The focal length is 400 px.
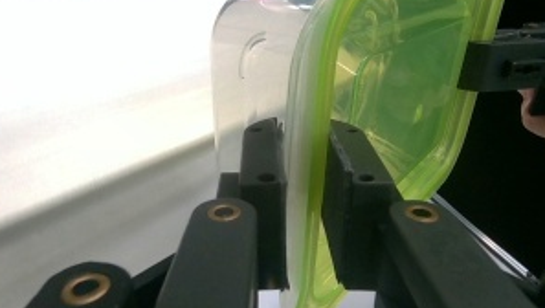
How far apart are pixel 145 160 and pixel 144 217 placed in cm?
7.4

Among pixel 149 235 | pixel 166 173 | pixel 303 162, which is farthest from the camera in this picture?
pixel 166 173

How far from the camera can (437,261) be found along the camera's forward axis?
0.06 m

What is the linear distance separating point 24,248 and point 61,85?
0.702ft

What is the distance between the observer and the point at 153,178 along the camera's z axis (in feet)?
1.39

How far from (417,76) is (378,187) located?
13.4 centimetres

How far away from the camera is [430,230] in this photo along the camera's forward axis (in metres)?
0.07

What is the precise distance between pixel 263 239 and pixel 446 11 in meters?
0.15

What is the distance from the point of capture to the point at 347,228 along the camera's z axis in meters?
0.08

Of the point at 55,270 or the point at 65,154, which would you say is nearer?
the point at 55,270

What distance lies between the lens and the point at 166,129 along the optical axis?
1.578 feet

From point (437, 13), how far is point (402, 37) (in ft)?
0.07

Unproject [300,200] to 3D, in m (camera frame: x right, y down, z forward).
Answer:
(0.007, 0.012, 0.105)

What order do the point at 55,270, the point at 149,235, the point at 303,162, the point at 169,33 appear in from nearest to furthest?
the point at 303,162 < the point at 55,270 < the point at 149,235 < the point at 169,33

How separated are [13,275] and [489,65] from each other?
1.180ft

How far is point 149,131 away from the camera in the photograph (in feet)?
1.54

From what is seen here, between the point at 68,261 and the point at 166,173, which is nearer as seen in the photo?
the point at 68,261

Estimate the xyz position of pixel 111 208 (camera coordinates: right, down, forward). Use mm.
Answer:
(-156, 52, 383)

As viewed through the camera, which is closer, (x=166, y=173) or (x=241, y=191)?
(x=241, y=191)

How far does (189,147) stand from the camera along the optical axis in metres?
0.48

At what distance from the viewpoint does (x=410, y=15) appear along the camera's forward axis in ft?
0.57

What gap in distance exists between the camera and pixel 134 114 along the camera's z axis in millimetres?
479

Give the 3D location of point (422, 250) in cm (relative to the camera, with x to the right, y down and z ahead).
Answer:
(2.4, 1.6, 6.4)
